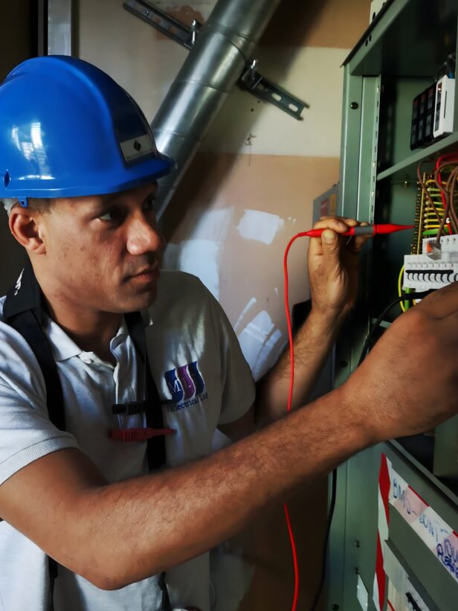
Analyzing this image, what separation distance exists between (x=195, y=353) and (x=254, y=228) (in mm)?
832

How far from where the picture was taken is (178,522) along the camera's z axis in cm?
60

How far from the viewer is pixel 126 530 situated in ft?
2.00

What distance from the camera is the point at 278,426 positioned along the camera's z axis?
25.1 inches

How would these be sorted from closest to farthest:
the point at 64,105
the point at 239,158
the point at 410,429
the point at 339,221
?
the point at 410,429 < the point at 64,105 < the point at 339,221 < the point at 239,158

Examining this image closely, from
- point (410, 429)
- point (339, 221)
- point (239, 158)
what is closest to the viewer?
point (410, 429)

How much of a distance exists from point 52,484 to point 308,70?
1677 mm

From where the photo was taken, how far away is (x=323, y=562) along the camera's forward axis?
58.7 inches

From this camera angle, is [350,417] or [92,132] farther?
[92,132]

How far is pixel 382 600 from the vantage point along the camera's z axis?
3.99 ft

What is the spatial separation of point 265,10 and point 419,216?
931 mm

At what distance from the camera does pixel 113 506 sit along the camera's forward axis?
620 mm

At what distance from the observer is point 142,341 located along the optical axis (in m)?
1.07

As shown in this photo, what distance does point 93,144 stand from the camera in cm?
88

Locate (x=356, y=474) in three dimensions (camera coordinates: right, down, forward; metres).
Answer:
(0.37, 0.49, 1.47)

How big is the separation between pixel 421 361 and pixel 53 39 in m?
1.78

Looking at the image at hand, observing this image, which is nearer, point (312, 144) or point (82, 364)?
point (82, 364)

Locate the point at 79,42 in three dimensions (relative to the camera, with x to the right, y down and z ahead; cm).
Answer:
(-54, -94, 180)

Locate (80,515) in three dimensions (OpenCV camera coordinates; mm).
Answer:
(-186, 262, 621)

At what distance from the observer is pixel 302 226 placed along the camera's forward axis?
1880mm

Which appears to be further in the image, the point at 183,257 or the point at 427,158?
the point at 183,257

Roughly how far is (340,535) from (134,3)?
6.21 feet

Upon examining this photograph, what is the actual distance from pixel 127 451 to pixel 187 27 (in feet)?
4.89
